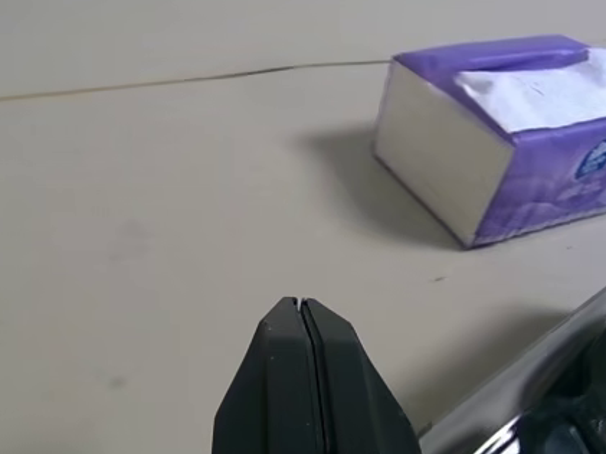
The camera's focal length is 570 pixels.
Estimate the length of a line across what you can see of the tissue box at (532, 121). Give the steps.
Physical size ≈ 9.9 cm
Edge pixels: (522, 39), (545, 227)
Size in the image = √((545 - 522)² + (227 - 39)²) = 189 px
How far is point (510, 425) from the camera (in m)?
0.19
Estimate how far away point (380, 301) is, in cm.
26.2
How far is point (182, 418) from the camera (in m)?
0.21
